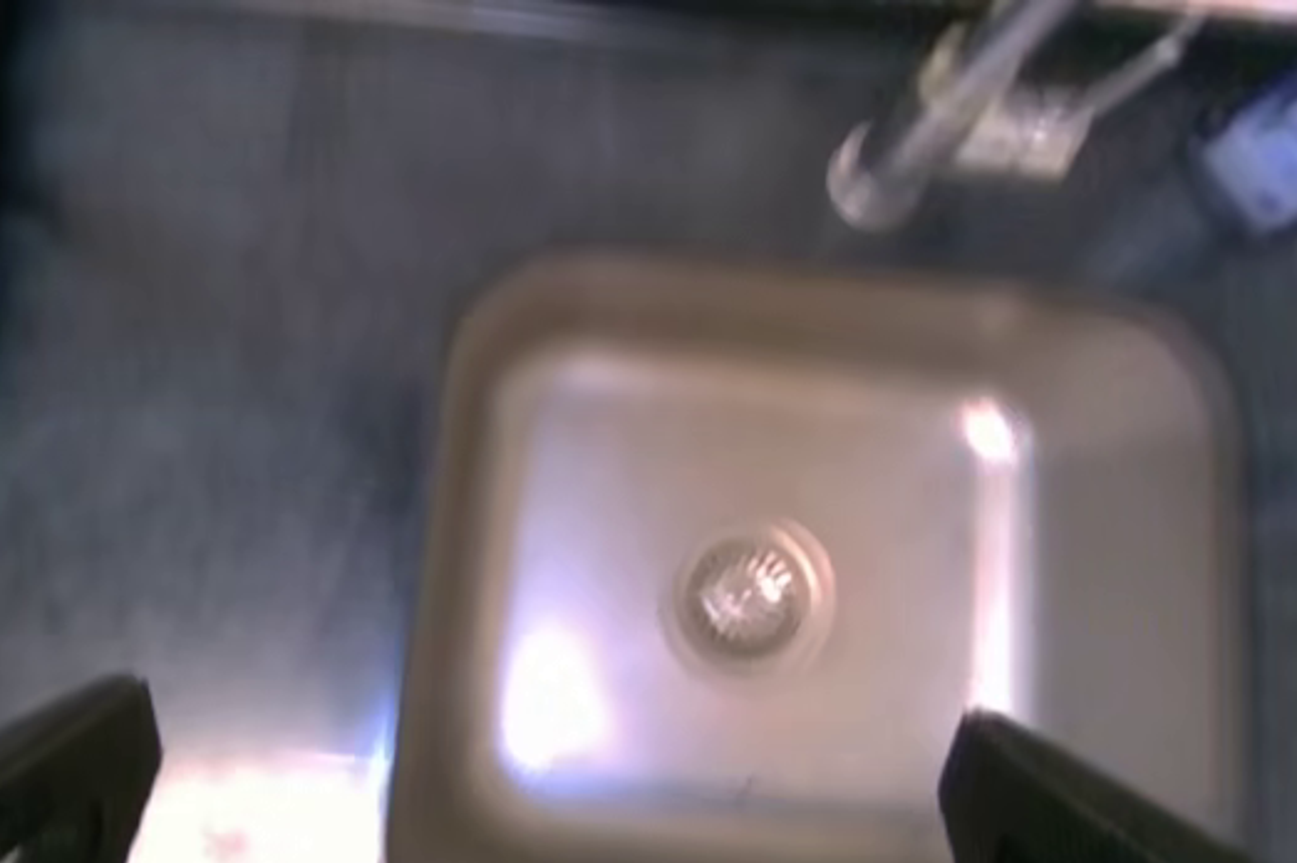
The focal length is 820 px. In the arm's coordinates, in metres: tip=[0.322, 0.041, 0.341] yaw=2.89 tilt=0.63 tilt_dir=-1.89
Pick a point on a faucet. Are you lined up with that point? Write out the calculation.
Faucet: at (926, 130)
Spot straight below the gripper: (519, 601)
Error right in the picture ≈ 0.182 m
Error up in the picture ≈ 0.227 m
Picture right, in the arm's axes = (cos(yaw), sin(yaw)) = (cos(2.89), sin(2.89)) = (-0.969, 0.249)
Picture up, in the arm's axes = (-sin(yaw), cos(yaw)) = (-0.249, -0.969)
Move = error right * picture right + error up * picture up = 0.182 * (-0.969, 0.249) + 0.227 * (-0.249, -0.969) = (-0.233, -0.175) m
Target = tip + move = (0.322, 0.041) + (-0.233, -0.175) = (0.089, -0.134) m
Distance to move = sqrt((-0.233)^2 + (-0.175)^2) = 0.291 m
Lined up (within 0.02 m)? 0.291 >= 0.02, so no
